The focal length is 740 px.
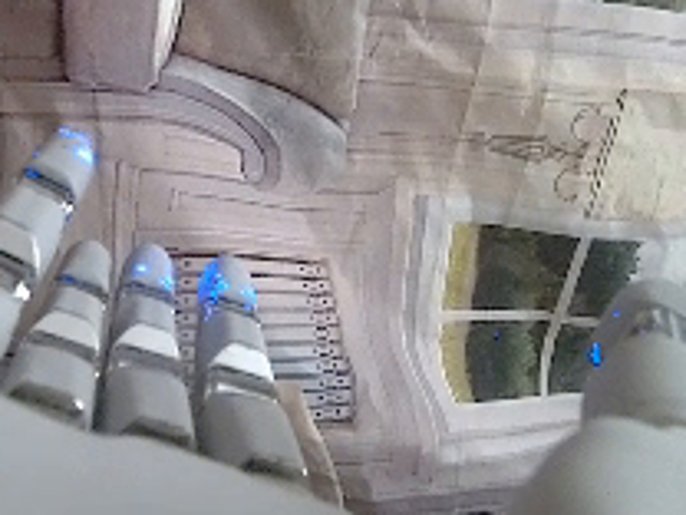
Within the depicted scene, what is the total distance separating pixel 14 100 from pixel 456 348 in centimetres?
44.7

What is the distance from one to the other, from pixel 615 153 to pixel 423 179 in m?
0.164

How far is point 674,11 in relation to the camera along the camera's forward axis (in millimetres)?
674

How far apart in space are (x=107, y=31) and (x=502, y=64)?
12.76 inches

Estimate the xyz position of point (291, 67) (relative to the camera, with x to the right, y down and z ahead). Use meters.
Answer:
(-0.047, -0.149, 0.630)

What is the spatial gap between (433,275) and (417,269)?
0.018m

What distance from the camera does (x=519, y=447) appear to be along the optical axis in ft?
2.366

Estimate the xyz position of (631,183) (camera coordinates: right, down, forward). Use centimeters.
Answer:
(24.9, -6.1, 70.7)

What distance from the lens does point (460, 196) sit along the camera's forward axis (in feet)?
2.283

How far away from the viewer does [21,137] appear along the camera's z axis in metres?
0.527

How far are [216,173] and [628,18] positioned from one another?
1.185ft

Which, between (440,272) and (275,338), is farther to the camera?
(440,272)

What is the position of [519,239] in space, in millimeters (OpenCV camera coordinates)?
(157, -15, 719)

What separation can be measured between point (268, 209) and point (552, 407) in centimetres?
35.5

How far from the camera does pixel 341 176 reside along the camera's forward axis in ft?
2.174

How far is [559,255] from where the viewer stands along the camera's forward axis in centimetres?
72.8

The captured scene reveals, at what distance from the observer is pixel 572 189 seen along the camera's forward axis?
0.698m

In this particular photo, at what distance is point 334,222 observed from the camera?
0.667m

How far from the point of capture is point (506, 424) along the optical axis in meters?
0.726
